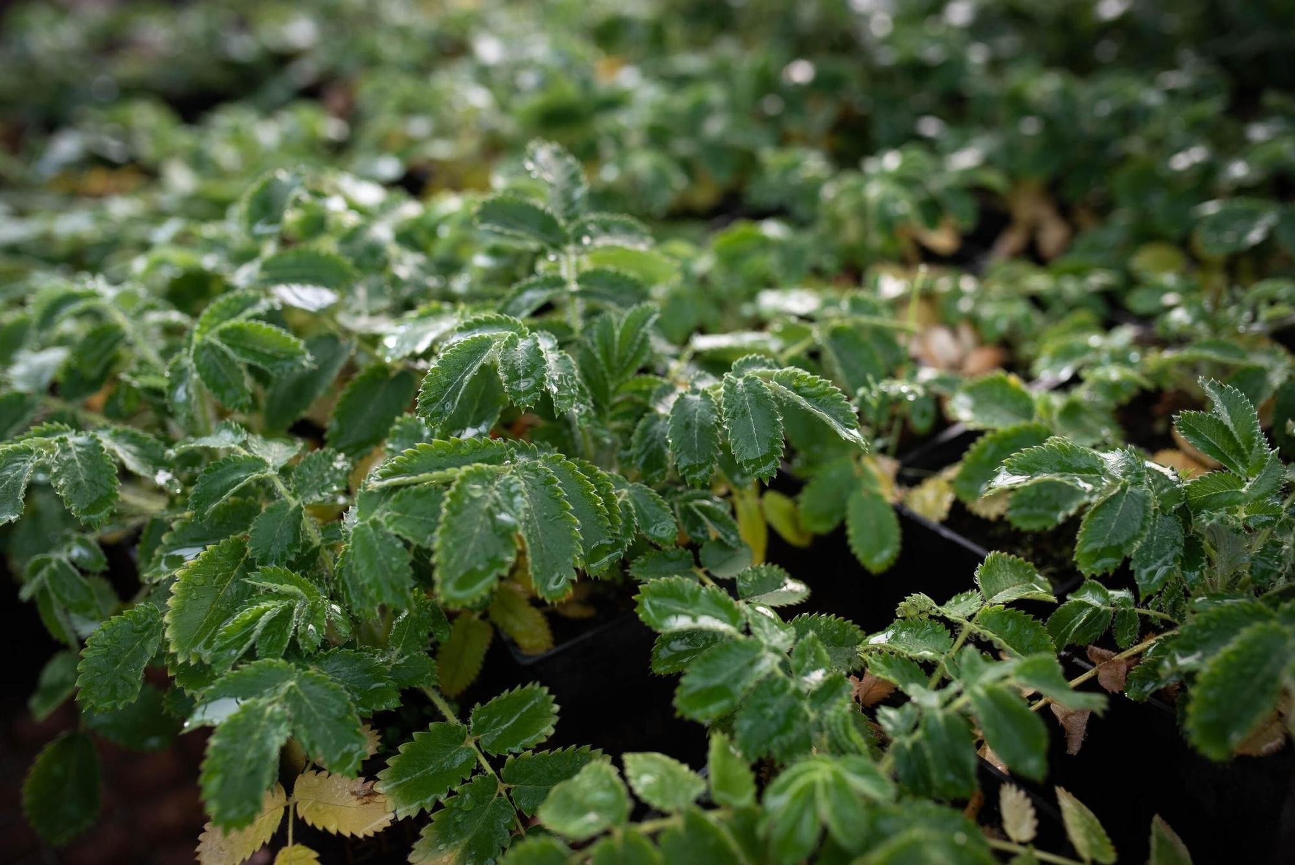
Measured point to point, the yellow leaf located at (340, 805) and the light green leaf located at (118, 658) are 7.3 centimeters apart.
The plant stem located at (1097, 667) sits 32.1 centimeters from the camera.
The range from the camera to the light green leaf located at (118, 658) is 32.4 centimeters.
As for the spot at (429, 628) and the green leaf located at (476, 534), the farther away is the spot at (429, 628).
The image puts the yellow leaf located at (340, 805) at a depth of 31.6 centimeters.
